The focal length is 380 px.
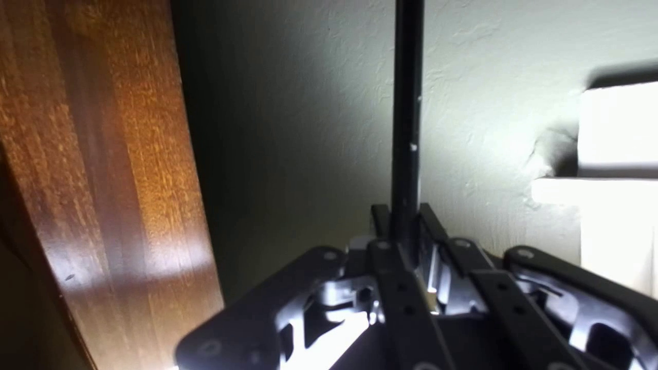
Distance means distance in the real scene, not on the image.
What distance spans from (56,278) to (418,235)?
0.216 m

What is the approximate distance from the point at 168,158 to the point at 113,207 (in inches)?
1.91

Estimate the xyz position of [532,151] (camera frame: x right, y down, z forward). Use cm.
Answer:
(16.9, -2.9, 31.8)

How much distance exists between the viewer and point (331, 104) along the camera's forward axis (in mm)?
466

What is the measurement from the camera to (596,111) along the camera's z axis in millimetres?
275

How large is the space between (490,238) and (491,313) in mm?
292

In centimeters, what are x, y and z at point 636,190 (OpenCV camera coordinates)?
(19.9, 0.3, 24.7)

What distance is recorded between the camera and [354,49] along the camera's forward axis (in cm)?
42.4

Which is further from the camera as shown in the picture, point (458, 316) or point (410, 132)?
point (410, 132)

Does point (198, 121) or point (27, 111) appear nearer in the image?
point (27, 111)

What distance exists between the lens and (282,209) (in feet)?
1.886

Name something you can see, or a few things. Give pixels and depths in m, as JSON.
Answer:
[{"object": "wooden headboard", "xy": [103, 180], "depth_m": 0.239}]

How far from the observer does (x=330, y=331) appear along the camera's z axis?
119 mm

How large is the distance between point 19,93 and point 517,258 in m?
0.257

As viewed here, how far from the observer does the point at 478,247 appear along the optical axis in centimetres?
12.4

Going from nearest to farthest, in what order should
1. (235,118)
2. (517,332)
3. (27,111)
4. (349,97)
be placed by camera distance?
(517,332), (27,111), (349,97), (235,118)

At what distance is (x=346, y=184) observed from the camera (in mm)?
477

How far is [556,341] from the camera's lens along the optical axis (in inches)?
3.00
